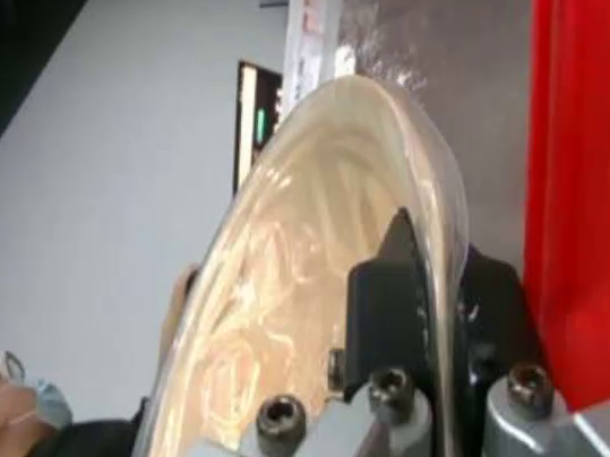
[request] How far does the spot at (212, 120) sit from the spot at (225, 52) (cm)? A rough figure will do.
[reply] 55 centimetres
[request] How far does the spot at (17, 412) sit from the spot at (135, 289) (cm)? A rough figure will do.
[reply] 248 centimetres
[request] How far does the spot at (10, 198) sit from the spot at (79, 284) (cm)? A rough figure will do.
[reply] 74 centimetres
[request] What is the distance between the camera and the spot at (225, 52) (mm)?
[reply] 4633 millimetres
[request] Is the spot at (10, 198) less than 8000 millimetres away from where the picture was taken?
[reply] yep
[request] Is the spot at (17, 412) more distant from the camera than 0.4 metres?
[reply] yep
